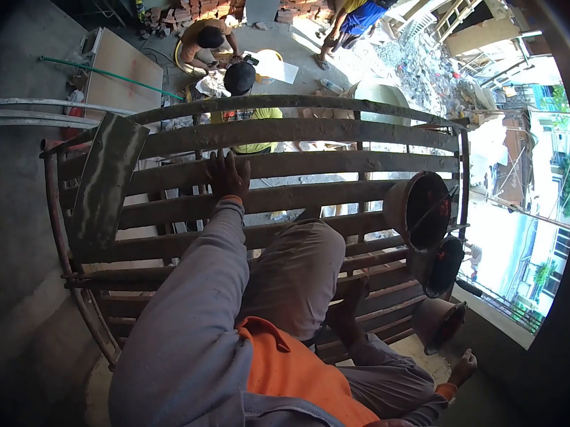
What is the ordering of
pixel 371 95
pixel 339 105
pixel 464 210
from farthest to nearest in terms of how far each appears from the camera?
pixel 371 95 → pixel 464 210 → pixel 339 105

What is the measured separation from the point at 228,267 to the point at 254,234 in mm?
325

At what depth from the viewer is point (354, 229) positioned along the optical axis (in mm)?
687

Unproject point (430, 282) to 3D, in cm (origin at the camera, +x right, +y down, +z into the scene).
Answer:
(51.2, 23.9, 61.2)

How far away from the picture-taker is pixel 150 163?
163.2 cm

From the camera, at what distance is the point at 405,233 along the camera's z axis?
540 millimetres

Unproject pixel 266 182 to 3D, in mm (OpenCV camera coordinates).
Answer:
(-193, -316, 2241)

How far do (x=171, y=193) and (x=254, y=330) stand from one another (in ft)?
5.956

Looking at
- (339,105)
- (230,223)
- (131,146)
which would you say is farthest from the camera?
(339,105)

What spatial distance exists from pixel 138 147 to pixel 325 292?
1.973 feet

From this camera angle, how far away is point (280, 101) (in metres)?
0.559

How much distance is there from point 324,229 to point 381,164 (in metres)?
0.357

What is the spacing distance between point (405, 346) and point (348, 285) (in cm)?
88.9

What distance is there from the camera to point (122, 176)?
0.479 m

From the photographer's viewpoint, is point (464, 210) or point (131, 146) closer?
point (131, 146)

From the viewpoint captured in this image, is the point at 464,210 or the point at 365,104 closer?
the point at 365,104

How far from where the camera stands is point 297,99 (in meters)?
0.567

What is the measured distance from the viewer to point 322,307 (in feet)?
1.402

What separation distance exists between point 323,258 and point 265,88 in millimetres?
2324

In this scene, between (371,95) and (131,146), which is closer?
(131,146)

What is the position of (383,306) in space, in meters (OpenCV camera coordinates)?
(0.402, 0.373, 0.764)

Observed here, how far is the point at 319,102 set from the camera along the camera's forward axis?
23.13 inches

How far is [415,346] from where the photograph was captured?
1.061 m
